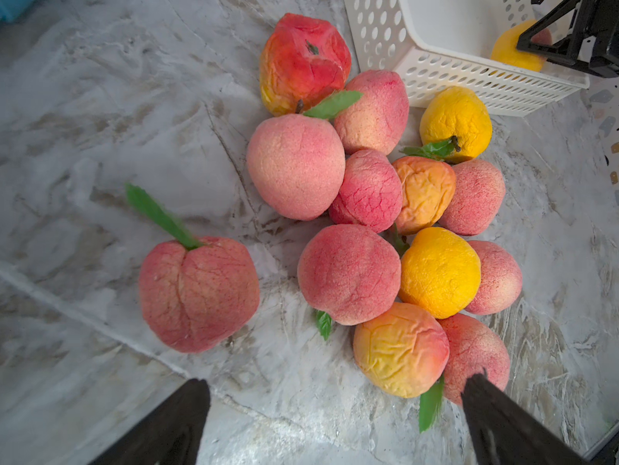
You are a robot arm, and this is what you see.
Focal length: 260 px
Question: camera image wise should i go up or down to be aiming at the white basket located at x=434, y=65
Answer in a sentence.
Answer: To aim directly at the white basket located at x=434, y=65, the end effector must shift, in its own camera frame, up.

Question: How far are you from the peach located at x=400, y=343? Measure from the fingertips. A rough figure will do. Answer in a sentence.
Answer: The distance from the fingertips to the peach located at x=400, y=343 is 4in.

Question: What distance along the pointing axis separates the jaws from the white basket located at x=434, y=65? A rough figure will do. Answer in a sentence.
Answer: To be level with the white basket located at x=434, y=65, the gripper must still advance 8in.

Question: Measure the sideways offset of the white basket located at x=434, y=65 from the jaws. A rough figure will do. Answer in a sentence.
Answer: Centering the tool tip on the white basket located at x=434, y=65 calls for a sideways translation of 3in to the right.

